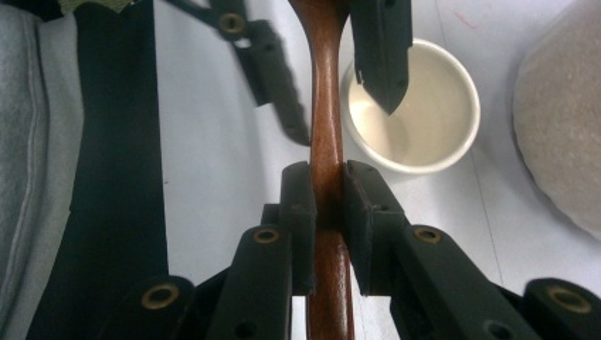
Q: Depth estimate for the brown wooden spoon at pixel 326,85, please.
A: Roughly 9.4 cm.
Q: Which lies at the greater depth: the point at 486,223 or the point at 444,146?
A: The point at 486,223.
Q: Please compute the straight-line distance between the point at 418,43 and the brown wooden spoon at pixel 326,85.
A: Roughly 7.3 cm.
